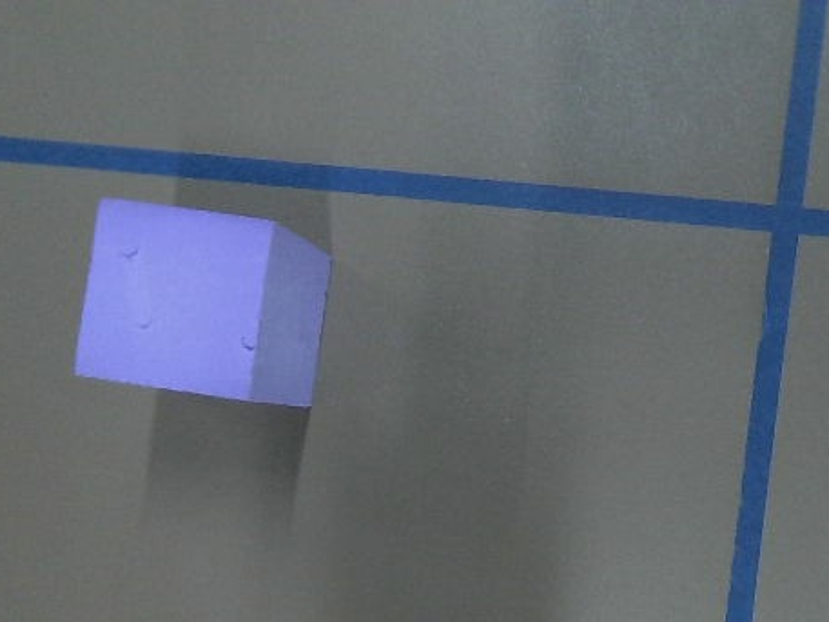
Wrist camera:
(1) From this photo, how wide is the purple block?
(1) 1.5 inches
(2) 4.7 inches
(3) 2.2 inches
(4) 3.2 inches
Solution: 4
